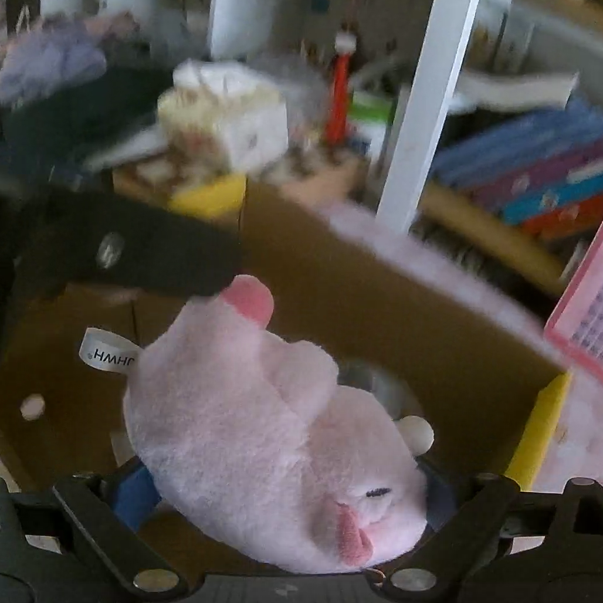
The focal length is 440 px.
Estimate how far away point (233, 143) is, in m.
0.39
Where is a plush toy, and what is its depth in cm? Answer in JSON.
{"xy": [264, 428], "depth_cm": 10.4}
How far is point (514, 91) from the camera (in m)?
0.35
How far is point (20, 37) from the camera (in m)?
0.47
